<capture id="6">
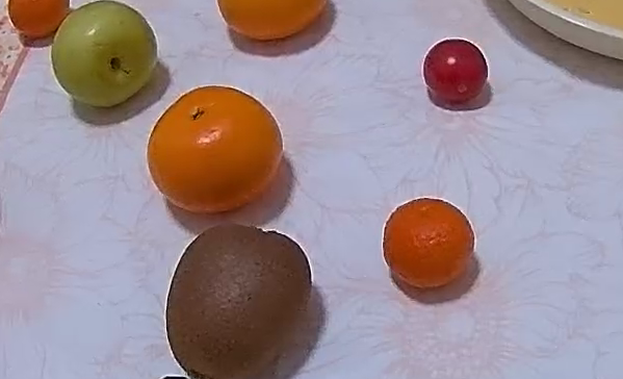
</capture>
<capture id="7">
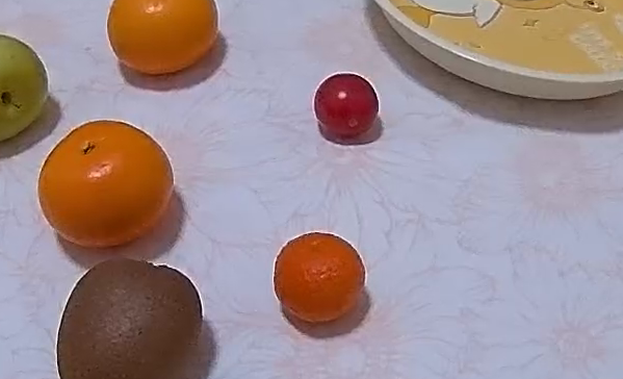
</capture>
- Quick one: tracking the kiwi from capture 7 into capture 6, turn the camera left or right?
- right
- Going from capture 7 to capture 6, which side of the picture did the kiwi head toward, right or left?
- right
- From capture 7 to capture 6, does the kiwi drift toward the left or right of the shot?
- right
